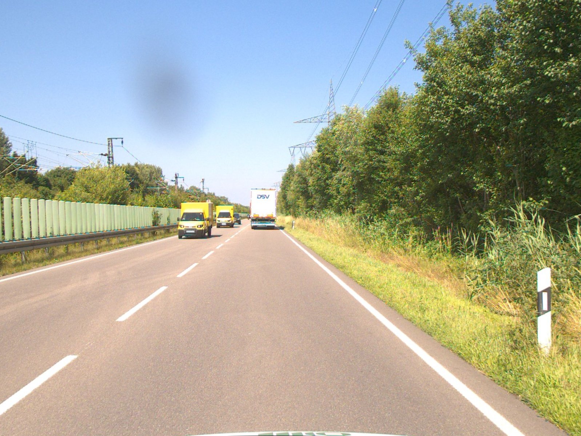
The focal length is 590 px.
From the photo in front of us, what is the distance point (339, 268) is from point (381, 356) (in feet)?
34.2

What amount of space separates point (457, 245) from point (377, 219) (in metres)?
11.4

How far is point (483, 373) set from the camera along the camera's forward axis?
19.3 ft

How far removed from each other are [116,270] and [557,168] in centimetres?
1128

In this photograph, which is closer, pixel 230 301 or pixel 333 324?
pixel 333 324

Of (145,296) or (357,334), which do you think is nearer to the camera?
(357,334)

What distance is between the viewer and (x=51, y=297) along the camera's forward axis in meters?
10.7

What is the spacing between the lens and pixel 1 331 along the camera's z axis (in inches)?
300

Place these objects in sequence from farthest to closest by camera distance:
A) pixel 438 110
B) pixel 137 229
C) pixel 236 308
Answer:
pixel 137 229
pixel 438 110
pixel 236 308

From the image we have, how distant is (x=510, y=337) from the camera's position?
5735 mm

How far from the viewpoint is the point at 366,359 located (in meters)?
6.37

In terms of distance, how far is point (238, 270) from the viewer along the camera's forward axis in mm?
16056

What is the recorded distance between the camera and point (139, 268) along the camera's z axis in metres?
16.4

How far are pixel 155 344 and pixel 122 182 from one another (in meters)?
34.9

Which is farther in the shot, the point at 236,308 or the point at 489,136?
the point at 489,136

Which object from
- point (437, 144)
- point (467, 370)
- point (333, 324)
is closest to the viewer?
point (467, 370)

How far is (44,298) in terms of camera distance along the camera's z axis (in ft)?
34.6

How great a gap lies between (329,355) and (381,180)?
84.3ft

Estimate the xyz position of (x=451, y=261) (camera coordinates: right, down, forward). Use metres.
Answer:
(4.82, 1.23, 17.67)

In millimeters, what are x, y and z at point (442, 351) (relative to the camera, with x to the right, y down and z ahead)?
(1736, 1453, 6769)

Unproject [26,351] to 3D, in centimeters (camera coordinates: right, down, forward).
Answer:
(-293, 142, 642)

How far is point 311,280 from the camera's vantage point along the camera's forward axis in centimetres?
1372

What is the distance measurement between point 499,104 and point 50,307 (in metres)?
11.0
